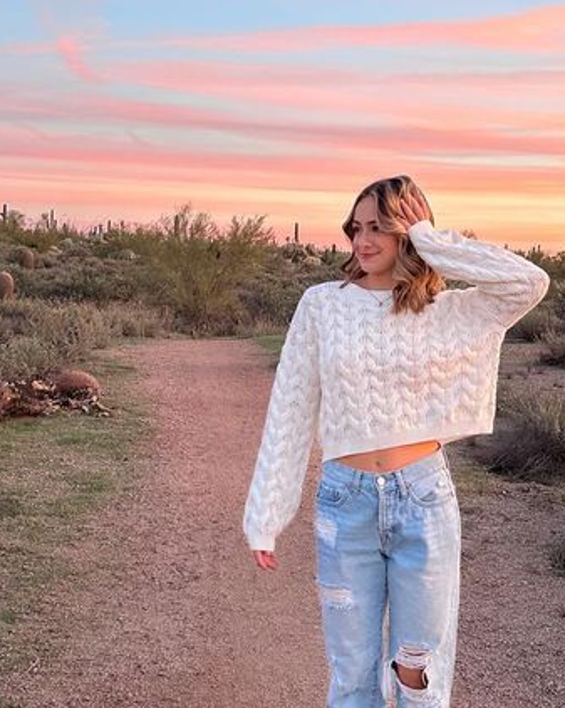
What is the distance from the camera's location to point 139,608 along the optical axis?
667 centimetres

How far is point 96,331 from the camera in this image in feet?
56.5

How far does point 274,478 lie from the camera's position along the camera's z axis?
3.77 meters

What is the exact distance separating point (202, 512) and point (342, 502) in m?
5.40

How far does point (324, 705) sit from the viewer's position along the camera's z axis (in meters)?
5.39

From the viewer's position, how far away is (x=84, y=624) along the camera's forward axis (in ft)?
20.9

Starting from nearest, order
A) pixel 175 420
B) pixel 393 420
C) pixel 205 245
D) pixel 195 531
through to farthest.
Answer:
pixel 393 420 → pixel 195 531 → pixel 175 420 → pixel 205 245

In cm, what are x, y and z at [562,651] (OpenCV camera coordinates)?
(147, 157, 594)

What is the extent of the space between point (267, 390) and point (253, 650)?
8854mm

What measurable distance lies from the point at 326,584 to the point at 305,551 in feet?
14.2

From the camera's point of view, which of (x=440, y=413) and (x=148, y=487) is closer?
(x=440, y=413)

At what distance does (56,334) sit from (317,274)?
57.2 ft

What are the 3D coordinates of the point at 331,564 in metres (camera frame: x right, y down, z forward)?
(0.15, 0.65, 3.57)

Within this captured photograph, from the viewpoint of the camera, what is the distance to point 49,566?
7285mm

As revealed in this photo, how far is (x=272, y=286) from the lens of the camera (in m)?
26.5

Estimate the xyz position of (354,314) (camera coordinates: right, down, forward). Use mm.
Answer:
(225, -122, 3528)

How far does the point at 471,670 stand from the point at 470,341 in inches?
110

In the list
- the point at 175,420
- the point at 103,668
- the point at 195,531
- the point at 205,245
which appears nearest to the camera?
the point at 103,668

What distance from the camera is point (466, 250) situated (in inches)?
134

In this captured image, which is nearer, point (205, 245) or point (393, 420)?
point (393, 420)

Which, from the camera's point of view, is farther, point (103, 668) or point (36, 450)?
point (36, 450)

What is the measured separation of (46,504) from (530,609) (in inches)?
149

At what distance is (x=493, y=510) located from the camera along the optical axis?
343 inches
